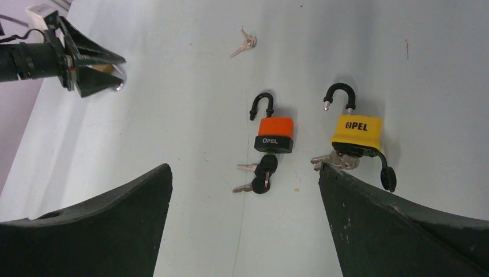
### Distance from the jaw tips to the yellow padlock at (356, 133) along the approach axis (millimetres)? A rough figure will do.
84mm more.

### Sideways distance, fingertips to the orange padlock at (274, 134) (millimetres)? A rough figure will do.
34mm to the right.

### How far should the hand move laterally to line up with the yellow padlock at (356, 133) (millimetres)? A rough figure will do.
113mm to the right to line up with the yellow padlock at (356, 133).

